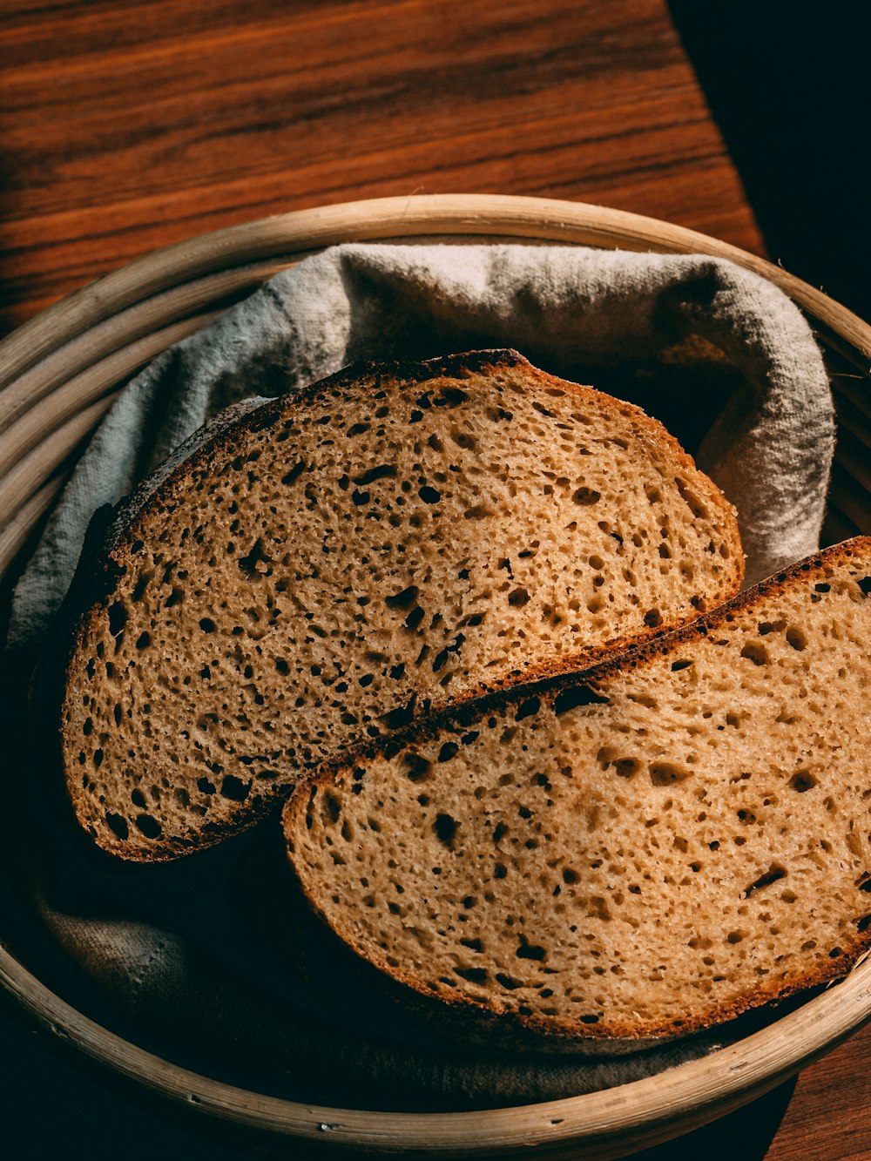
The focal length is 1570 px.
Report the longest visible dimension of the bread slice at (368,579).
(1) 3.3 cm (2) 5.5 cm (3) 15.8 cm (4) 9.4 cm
3
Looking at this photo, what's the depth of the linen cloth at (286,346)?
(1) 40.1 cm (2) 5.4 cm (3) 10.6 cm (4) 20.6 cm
1
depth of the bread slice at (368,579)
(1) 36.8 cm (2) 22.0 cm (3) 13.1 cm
1
